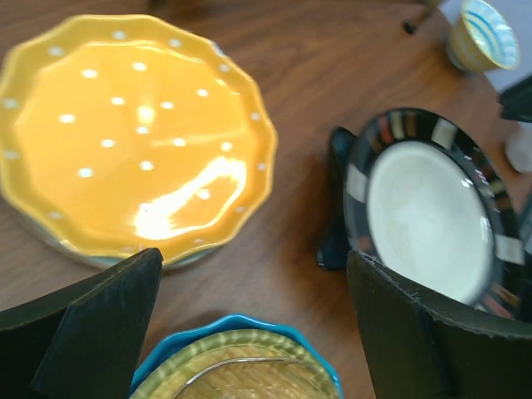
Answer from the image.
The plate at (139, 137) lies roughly 15.1 cm from the fingertips.
